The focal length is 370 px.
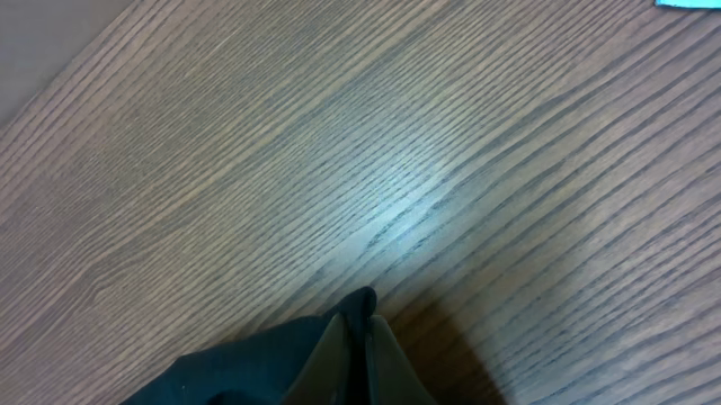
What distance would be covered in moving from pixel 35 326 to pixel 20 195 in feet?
0.343

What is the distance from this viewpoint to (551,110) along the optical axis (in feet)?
0.663

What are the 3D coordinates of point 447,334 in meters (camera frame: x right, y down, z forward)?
(0.051, 0.075, 0.205)

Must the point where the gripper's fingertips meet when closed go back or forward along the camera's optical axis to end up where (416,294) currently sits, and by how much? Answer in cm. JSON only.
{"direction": "forward", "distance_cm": 11.6}

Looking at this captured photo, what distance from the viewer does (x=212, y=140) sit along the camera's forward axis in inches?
9.96

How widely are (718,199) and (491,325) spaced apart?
128 mm

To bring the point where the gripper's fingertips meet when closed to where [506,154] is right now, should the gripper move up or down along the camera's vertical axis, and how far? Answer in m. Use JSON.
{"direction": "up", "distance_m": 0.061}

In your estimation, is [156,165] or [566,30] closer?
[566,30]

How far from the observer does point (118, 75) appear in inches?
10.92

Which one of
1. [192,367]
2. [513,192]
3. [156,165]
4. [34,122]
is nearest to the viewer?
[513,192]

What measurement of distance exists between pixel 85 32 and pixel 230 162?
17.6cm

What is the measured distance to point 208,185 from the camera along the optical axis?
250mm

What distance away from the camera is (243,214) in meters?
0.242

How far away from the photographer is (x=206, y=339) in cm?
24.0

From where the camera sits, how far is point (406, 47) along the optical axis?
8.88 inches

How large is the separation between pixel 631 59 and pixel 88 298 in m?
0.382

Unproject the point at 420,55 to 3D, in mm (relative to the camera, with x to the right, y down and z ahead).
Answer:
(39, -89, 223)

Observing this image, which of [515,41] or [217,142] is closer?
[515,41]

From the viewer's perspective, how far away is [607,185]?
0.631 ft

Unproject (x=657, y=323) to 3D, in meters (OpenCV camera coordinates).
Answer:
(0.151, 0.062, 0.182)

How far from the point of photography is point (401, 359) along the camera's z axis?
0.225ft

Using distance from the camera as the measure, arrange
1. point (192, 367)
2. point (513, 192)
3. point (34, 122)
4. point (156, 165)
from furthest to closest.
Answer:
point (34, 122)
point (156, 165)
point (192, 367)
point (513, 192)

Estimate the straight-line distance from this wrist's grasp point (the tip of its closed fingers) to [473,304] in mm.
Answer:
128

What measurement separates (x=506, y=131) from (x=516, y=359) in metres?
0.126

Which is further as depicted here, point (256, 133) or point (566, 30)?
point (256, 133)

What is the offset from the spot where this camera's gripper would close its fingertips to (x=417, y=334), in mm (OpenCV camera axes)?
(35, 42, 114)

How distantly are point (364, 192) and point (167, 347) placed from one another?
0.171 m
